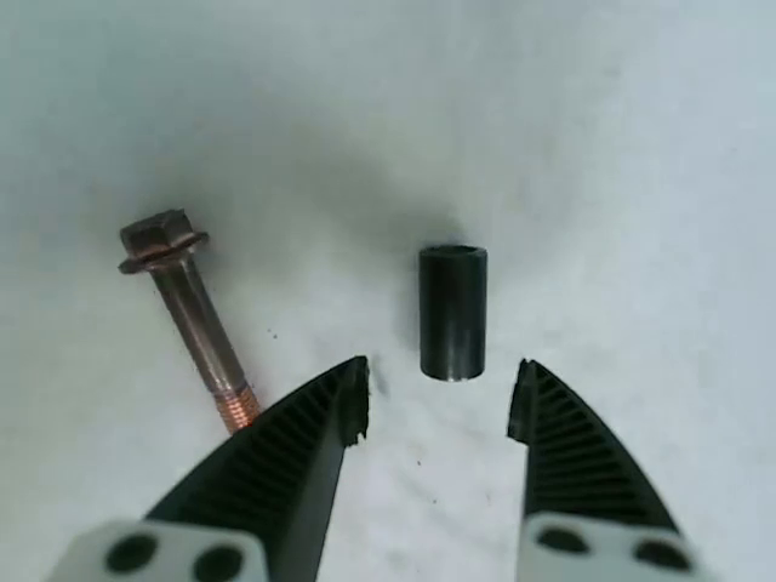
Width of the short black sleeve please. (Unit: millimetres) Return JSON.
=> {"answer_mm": 17}
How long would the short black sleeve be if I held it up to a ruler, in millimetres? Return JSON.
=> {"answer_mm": 35}
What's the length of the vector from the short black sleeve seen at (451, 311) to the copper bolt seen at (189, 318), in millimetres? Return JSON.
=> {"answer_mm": 62}
